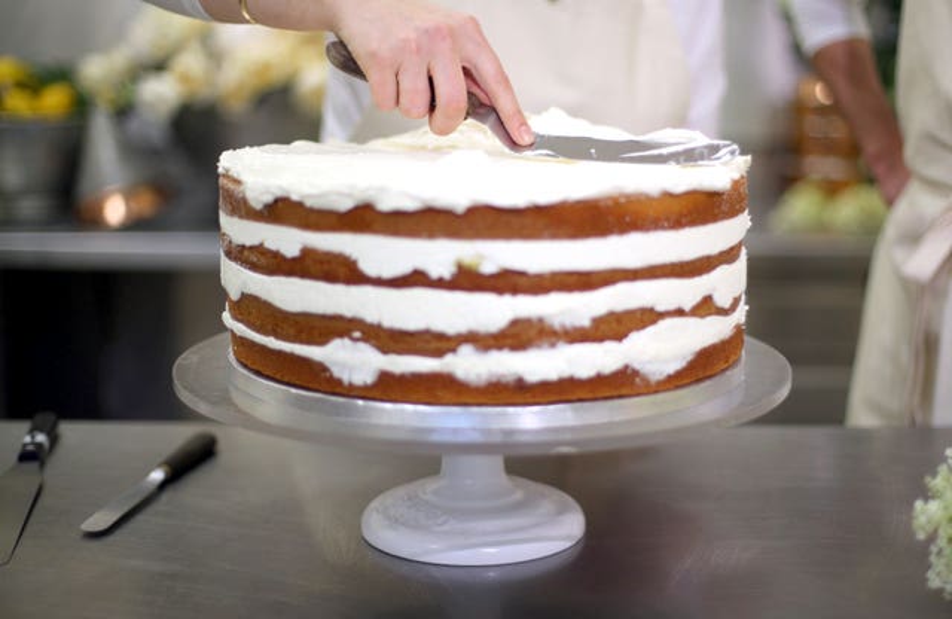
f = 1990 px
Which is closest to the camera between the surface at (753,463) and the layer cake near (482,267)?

The layer cake near (482,267)

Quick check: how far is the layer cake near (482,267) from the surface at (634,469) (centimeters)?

27.3 cm

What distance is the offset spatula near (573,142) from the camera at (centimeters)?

104.0 cm

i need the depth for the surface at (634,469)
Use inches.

46.0 in

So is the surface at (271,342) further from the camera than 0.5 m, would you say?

Yes

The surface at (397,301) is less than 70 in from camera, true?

Yes

